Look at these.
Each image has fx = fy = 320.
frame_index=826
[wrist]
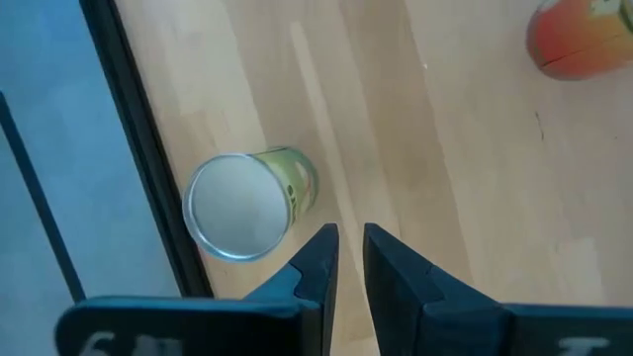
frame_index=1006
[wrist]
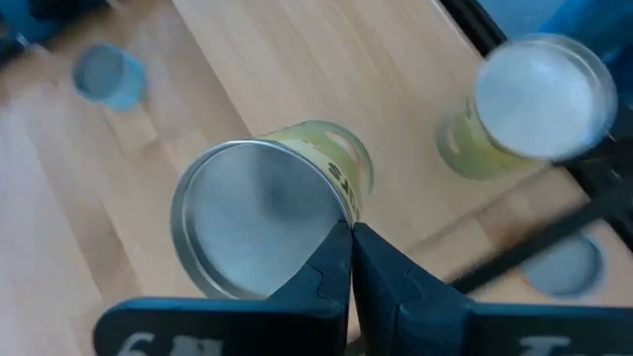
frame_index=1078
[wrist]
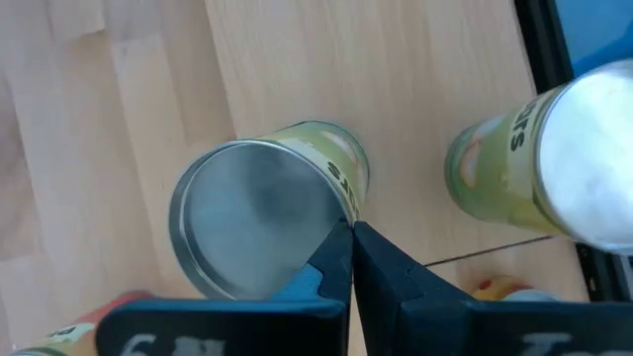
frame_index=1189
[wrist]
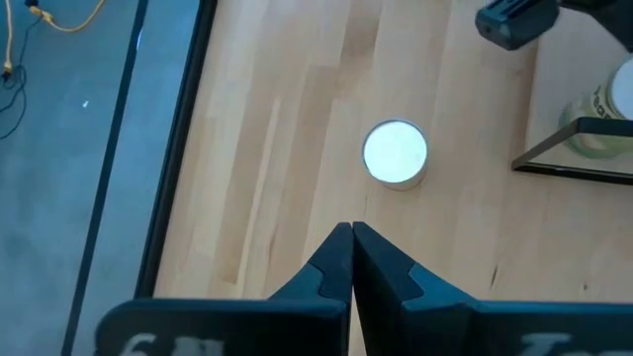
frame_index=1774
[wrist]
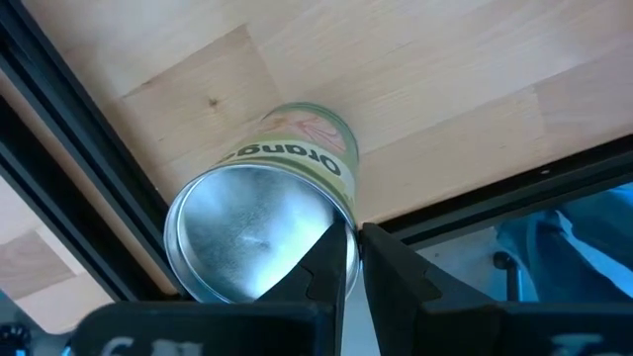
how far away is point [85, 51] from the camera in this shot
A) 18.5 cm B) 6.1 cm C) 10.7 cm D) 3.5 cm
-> A
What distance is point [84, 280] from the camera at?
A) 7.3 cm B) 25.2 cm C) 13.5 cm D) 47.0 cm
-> B
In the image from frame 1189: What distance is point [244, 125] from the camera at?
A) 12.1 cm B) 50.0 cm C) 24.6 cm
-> B
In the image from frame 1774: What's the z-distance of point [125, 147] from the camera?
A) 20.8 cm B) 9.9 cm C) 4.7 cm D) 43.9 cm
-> A
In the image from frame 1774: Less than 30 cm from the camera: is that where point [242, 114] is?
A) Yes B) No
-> A
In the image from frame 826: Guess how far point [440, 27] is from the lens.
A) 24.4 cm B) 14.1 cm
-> A
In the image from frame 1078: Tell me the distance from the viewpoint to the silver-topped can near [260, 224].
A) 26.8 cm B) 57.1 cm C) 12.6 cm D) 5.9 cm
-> C
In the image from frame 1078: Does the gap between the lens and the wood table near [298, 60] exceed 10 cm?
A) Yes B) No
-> A
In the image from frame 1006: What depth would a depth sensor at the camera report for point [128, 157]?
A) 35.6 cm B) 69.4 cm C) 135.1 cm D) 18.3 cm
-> A
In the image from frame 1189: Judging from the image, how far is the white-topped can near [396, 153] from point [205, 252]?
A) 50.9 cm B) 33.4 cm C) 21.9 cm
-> B
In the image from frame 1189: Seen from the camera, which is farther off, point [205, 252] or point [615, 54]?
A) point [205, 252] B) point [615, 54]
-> A
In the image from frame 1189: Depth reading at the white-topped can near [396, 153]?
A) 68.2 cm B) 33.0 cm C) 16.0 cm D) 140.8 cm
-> B
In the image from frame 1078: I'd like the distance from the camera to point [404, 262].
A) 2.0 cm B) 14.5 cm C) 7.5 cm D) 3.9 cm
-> C
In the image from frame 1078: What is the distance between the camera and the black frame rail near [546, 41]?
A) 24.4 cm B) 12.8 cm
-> A
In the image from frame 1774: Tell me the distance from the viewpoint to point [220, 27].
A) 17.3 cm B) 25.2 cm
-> A
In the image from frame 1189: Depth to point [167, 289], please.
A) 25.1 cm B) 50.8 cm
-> B
